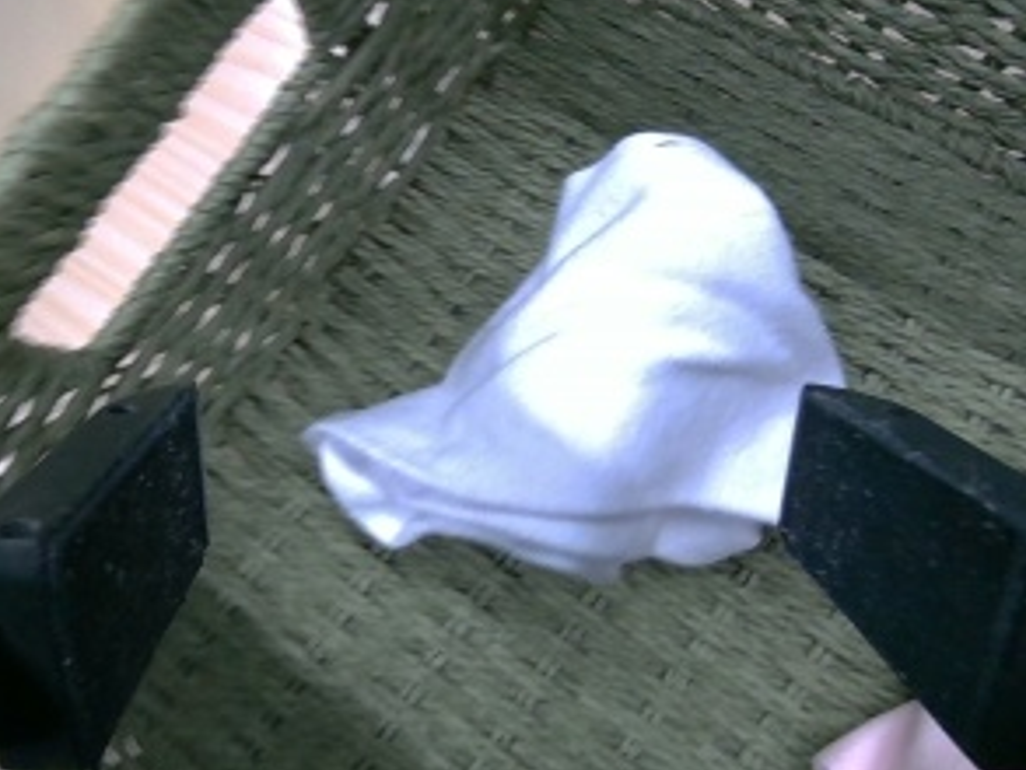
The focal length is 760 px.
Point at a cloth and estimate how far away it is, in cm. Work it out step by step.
Location: (586, 456)
Opposite edges: (476, 540), (787, 241)
Apparent span = sqrt((787 - 476)^2 + (540 - 241)^2) = 431 px
Physical span: about 8.3 cm
Depth = focal length * physical span / apparent span = 760 * 8.3 / 431 = 14.6 cm
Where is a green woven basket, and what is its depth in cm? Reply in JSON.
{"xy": [933, 92], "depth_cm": 18.9}
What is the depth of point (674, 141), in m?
0.15
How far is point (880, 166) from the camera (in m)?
0.20
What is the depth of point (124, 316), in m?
0.16
